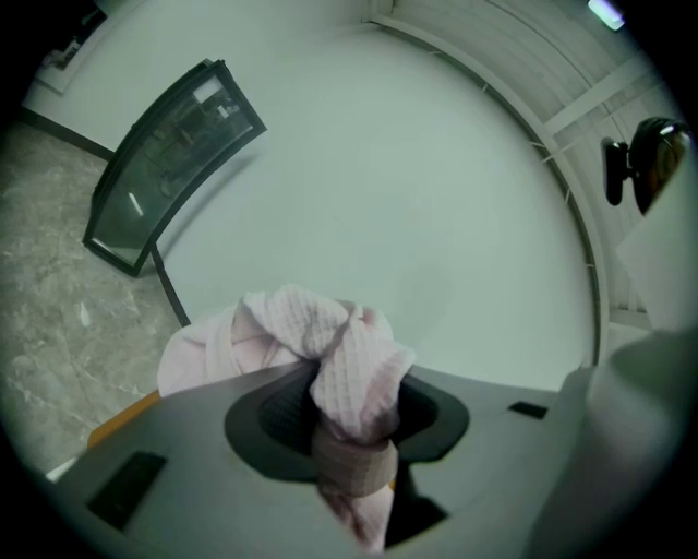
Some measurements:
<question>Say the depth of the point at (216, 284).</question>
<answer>26.5 inches.</answer>
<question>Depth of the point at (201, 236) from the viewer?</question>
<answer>26.2 inches.</answer>
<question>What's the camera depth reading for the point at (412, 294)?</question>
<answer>26.4 inches.</answer>
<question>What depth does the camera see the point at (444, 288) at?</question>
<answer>26.5 inches.</answer>
